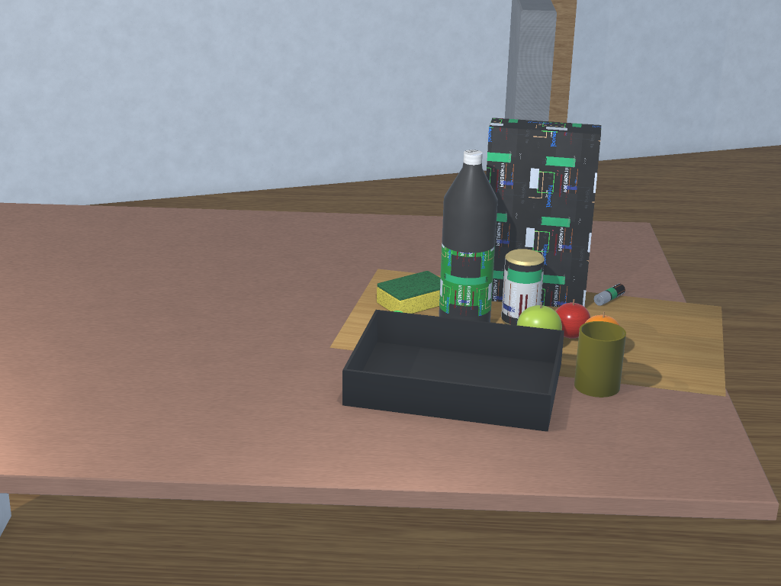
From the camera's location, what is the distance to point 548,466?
1688mm

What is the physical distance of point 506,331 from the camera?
1962 millimetres

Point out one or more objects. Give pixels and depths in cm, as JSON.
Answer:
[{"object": "sponge", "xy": [409, 293], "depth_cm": 211.7}, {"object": "bin", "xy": [455, 362], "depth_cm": 196.1}]

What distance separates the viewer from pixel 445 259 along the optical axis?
2012 mm

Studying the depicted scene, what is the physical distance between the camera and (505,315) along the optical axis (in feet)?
6.86

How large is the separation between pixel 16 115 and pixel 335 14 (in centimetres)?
131.1

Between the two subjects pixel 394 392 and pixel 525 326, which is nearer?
pixel 394 392

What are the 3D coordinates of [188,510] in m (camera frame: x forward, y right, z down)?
(2.973, -0.492, 0.529)

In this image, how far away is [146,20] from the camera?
4680 millimetres

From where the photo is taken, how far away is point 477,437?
175.4cm

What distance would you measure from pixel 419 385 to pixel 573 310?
1.214ft

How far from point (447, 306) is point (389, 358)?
0.14m

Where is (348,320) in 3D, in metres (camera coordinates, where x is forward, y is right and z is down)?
(2.101, -0.072, 0.047)

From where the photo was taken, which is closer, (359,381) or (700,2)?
(359,381)

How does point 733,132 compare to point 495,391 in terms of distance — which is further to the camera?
point 733,132

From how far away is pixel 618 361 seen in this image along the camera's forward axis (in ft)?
6.08

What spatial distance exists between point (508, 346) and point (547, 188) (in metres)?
0.30

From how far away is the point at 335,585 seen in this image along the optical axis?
2719mm
